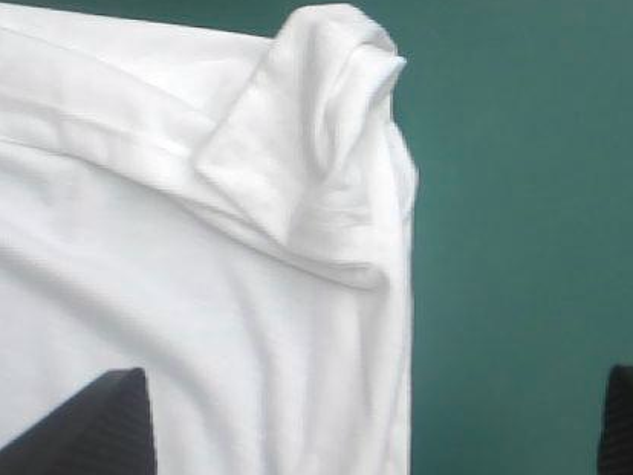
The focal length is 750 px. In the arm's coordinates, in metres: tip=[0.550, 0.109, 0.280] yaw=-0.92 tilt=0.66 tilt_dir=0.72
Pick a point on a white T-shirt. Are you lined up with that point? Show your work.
White T-shirt: at (170, 200)
Where the gripper would land if it went straight down: (389, 439)
Offset right in the image ~ -0.101 m
Offset up in the image ~ 0.102 m
Image right, in the arm's axes = (cos(yaw), sin(yaw)) = (cos(-0.92), sin(-0.92)) = (0.606, -0.796)
Image up, in the arm's axes = (-sin(yaw), cos(yaw)) = (0.796, 0.606)
Move = offset right * image right + offset up * image up = -0.101 * (0.606, -0.796) + 0.102 * (0.796, 0.606) = (0.020, 0.142) m
New position = tip + move = (0.550, 0.109) + (0.020, 0.142) = (0.570, 0.251) m
Length of the move = sqrt(0.020**2 + 0.142**2) = 0.143 m
Lined up (within 0.02 m)? 0.143 >= 0.02, so no
